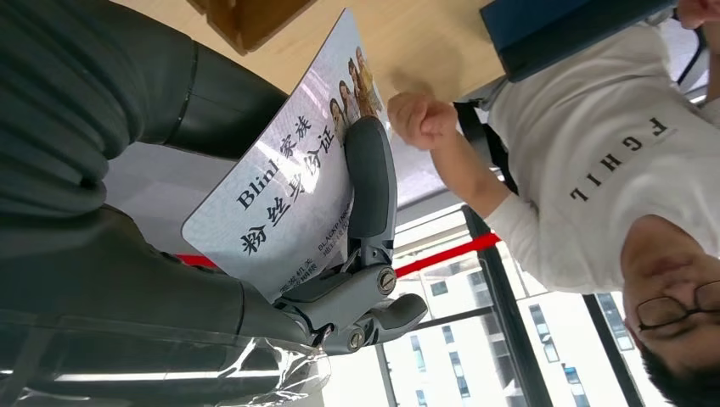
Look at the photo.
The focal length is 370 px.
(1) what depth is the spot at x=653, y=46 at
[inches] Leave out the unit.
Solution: 25.7
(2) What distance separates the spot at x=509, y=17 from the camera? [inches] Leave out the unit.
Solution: 17.0
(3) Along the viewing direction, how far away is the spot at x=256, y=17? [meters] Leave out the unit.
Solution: 0.252
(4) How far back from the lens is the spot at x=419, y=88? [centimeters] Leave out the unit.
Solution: 57.6
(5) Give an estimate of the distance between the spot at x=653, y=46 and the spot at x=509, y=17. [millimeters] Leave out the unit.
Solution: 421
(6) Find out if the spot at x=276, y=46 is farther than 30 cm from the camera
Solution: yes
